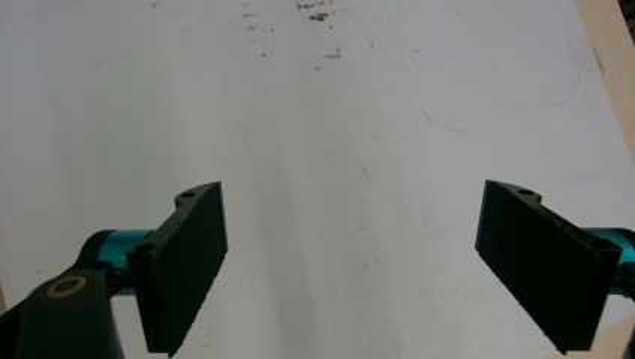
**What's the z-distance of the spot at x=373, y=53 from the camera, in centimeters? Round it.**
26cm

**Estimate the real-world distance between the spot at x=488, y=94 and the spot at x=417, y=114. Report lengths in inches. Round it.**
3in

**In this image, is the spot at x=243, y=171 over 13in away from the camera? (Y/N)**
N

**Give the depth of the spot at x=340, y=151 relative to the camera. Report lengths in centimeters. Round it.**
24cm

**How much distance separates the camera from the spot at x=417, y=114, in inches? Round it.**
10in

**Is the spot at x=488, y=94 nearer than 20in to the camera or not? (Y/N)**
Y

